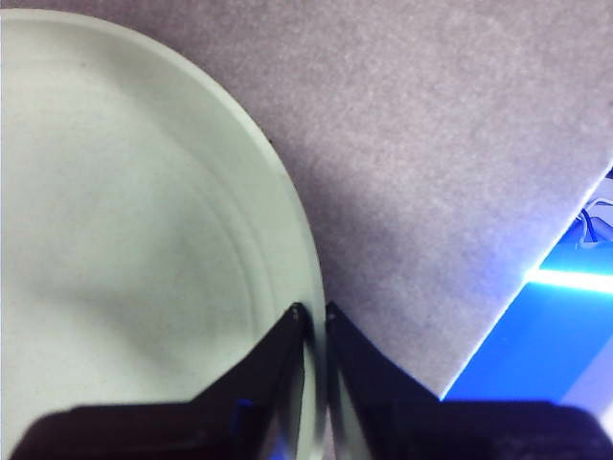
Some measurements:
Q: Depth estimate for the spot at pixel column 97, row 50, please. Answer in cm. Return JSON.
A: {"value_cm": 12.9}
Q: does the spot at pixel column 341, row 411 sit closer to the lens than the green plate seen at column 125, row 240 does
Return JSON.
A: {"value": true}
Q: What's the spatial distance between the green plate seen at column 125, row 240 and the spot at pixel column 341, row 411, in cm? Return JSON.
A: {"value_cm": 9.5}
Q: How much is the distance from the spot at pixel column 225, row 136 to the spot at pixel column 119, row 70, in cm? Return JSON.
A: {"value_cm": 3.9}
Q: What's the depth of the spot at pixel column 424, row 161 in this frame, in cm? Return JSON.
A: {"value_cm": 14.3}
